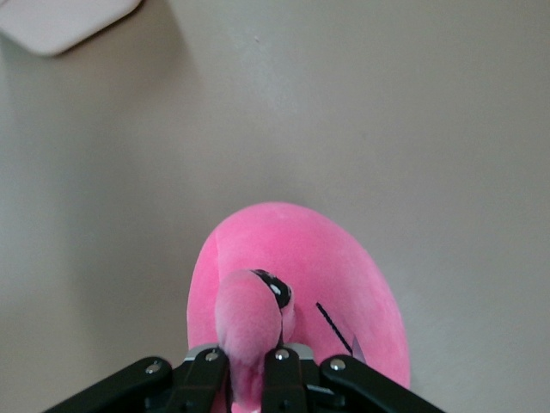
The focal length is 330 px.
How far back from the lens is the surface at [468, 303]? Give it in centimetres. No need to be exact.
29 cm

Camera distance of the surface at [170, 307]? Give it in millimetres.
346 mm

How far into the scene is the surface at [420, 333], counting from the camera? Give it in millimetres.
292 mm

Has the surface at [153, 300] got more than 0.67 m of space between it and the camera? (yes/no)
No

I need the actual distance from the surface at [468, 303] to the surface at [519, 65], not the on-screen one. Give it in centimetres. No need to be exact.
24 cm

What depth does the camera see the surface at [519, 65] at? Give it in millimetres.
334 mm

